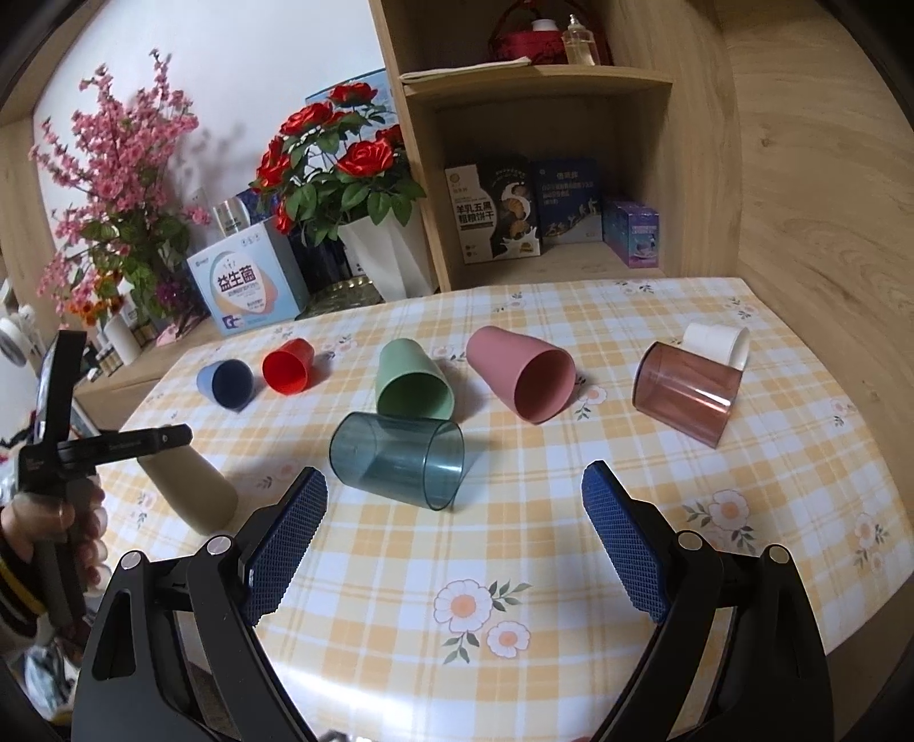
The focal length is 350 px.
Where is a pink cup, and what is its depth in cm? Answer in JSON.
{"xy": [518, 359], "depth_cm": 29.5}
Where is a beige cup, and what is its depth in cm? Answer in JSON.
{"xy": [192, 485], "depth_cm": 25.5}
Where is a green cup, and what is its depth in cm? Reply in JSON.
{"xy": [411, 387], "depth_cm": 35.2}
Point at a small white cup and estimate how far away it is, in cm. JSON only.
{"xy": [721, 343], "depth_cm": 27.5}
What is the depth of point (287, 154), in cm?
41.1
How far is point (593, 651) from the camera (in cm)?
15.6
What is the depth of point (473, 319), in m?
0.505
